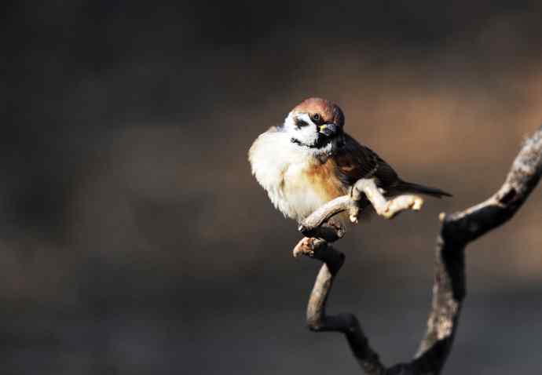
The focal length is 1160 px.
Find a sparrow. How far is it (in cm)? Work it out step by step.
Location: (319, 162)
Endpoints: (250, 149), (451, 194)
Apparent size = sqrt((451 - 250)^2 + (194 - 149)^2) = 206 px
Physical size ≈ 11.5 cm
Distance from the camera = focal length * physical size / apparent size = 1160 * 11.5 / 206 = 64.8 cm
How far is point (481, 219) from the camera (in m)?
0.44
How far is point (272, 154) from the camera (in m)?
0.64
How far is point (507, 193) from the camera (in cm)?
44.0
